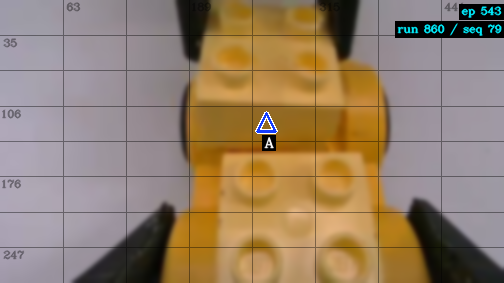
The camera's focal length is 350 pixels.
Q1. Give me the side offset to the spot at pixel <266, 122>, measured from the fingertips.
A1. left 0.003 meters

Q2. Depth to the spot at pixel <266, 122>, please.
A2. about 0.081 meters

